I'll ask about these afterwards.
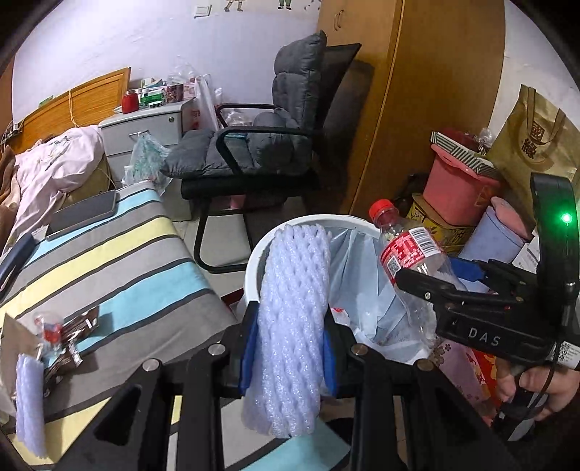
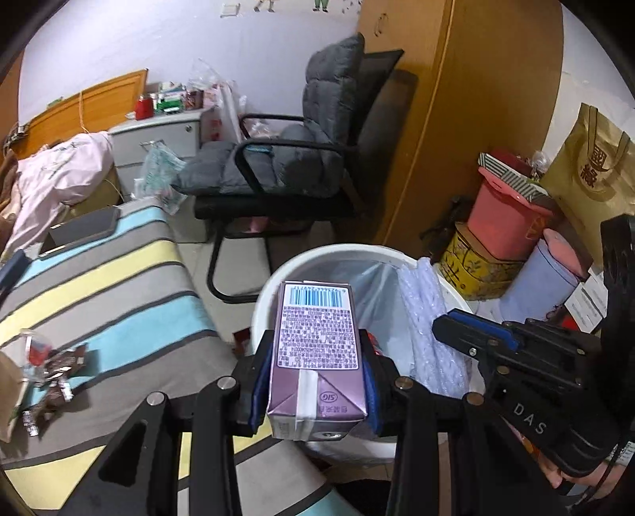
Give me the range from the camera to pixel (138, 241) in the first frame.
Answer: Roughly 245 mm.
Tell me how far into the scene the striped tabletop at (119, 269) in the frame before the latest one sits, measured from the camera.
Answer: Roughly 210 mm.
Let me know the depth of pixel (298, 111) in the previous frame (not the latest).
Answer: Roughly 493 mm.
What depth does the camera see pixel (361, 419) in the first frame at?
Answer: Roughly 46 mm.
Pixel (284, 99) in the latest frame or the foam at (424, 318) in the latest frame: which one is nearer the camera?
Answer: The foam at (424, 318) in the latest frame.
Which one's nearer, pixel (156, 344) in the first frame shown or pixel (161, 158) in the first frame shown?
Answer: Pixel (156, 344) in the first frame shown.
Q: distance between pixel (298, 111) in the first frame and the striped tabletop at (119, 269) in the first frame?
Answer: Roughly 525 mm.
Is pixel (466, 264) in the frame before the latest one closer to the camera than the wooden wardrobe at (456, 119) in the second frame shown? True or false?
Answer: True.
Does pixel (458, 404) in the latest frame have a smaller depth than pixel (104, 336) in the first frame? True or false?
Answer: True.
